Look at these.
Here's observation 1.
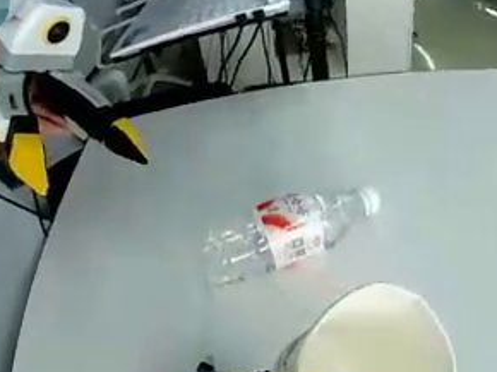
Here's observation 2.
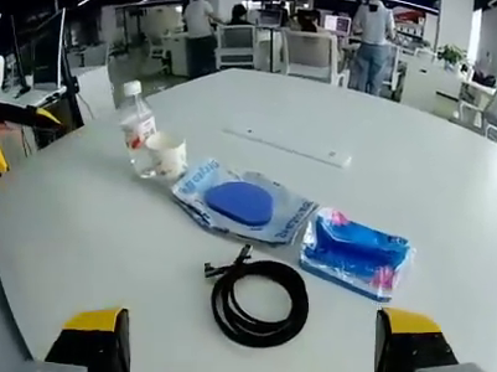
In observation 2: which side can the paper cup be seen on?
left
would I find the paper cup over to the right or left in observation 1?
right
